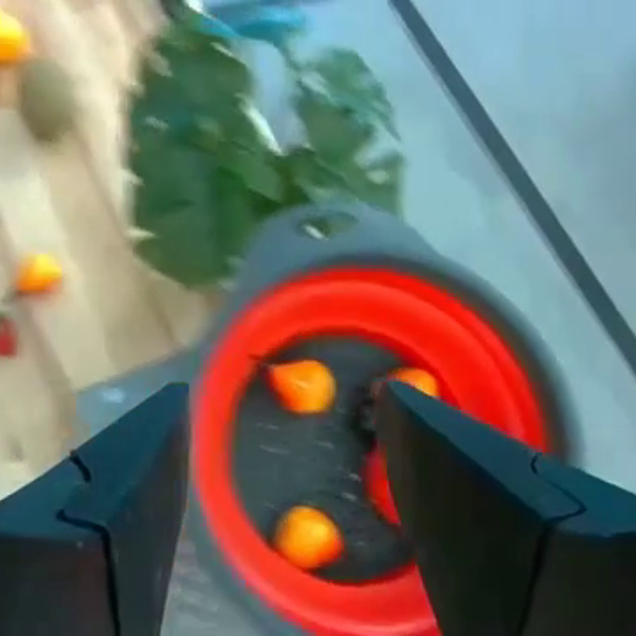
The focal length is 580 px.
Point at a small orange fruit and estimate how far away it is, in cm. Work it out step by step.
Position in the image: (306, 539)
Endpoints: (284, 515), (329, 560)
Size in the image = sqrt((329 - 284)^2 + (560 - 515)^2) = 64 px
Physical size: about 3.3 cm
Depth = focal length * physical size / size in the image = 580 * 3.3 / 64 = 29.9 cm
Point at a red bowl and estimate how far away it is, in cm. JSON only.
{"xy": [380, 306], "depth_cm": 32.7}
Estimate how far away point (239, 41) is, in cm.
32.6
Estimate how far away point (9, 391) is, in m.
0.455
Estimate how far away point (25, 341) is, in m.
0.471
